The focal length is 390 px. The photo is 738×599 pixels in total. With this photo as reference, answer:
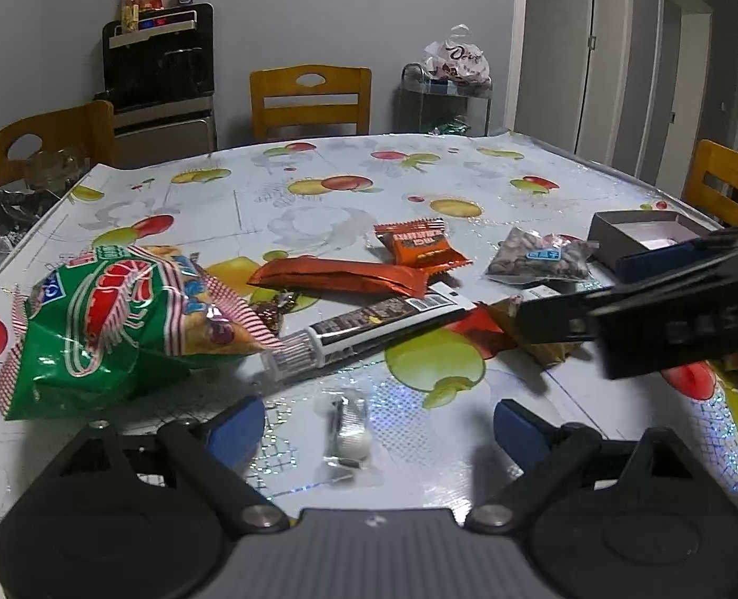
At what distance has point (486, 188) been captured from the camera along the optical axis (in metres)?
0.465

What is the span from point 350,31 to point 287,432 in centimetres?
153.8

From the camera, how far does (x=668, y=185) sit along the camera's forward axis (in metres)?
2.564

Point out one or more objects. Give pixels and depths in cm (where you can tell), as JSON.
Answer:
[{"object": "small clear wrapped candy", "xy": [349, 433]}, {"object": "green shrimp-cracker bag", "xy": [115, 319], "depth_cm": 13.6}]

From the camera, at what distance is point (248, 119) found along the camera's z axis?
4.335 ft

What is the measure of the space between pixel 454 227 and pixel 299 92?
1.129m

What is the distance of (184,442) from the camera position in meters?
0.084

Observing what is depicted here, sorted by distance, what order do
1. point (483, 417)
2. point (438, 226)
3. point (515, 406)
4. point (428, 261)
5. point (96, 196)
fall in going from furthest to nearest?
point (96, 196) > point (438, 226) > point (428, 261) > point (483, 417) > point (515, 406)

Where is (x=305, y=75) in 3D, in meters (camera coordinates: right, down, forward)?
(-0.231, -0.808, 1.231)

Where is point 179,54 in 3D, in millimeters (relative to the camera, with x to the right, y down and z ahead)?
(-617, -800, 978)

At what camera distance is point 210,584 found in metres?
0.040

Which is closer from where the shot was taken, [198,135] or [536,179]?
[536,179]

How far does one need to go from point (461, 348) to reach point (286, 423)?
0.348 ft

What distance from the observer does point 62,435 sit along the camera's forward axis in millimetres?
143

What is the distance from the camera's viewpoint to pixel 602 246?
303mm

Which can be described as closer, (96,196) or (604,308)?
(604,308)

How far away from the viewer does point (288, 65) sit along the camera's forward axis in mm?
1254

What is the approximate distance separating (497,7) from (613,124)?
3.656 feet
